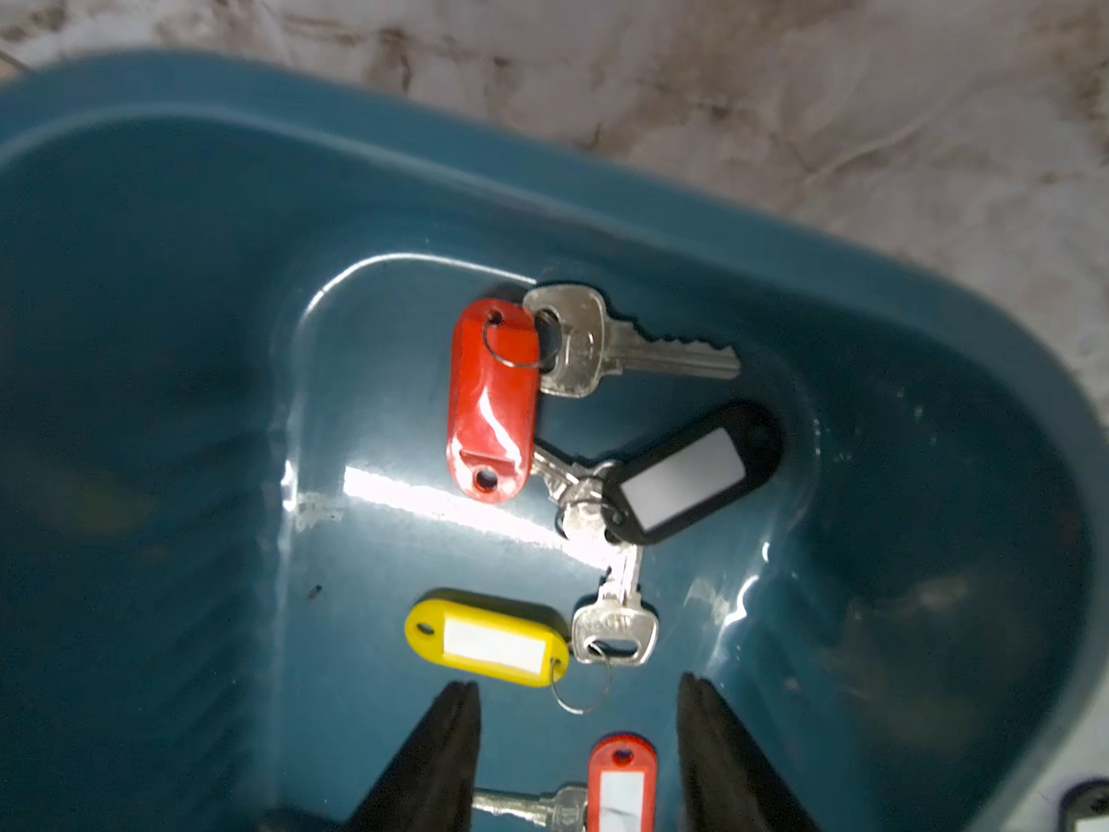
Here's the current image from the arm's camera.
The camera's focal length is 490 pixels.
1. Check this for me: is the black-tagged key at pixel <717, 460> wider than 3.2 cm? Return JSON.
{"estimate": false}
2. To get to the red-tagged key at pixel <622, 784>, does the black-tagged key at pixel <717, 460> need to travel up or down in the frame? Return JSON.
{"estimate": "down"}
